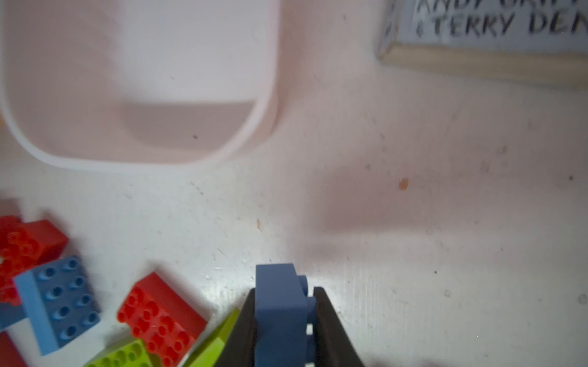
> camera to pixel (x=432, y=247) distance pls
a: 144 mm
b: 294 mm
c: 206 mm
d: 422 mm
a
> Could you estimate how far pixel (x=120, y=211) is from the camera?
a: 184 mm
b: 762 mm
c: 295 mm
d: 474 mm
a
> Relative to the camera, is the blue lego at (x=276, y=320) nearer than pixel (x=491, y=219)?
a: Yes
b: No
a
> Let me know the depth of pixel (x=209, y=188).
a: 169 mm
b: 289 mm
a
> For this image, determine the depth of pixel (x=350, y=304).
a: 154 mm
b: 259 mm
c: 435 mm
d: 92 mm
a
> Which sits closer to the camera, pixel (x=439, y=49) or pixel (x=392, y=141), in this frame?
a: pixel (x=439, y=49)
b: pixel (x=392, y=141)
a
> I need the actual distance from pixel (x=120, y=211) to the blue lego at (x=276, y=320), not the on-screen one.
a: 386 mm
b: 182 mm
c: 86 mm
b
